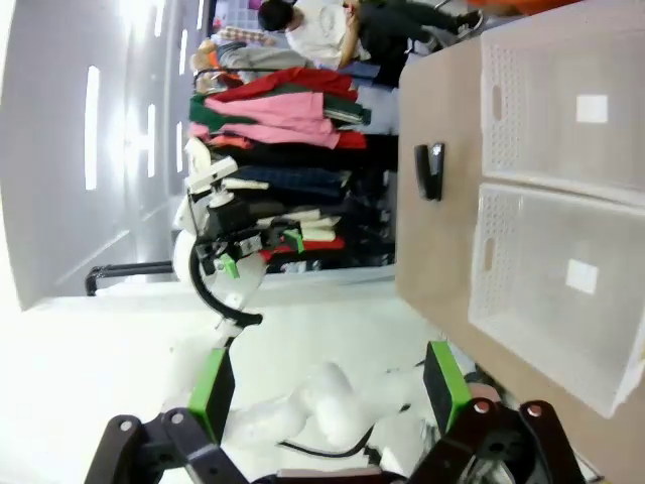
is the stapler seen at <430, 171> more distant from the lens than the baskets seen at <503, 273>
Yes.
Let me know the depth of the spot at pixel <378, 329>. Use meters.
2.071 meters.
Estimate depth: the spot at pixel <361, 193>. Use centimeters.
Estimated at 314.8 centimeters.
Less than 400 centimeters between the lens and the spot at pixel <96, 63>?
Yes.
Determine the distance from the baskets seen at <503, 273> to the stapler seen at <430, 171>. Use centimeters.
About 27.4 centimeters, straight-line.
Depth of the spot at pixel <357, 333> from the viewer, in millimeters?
I'd say 2056 millimeters.
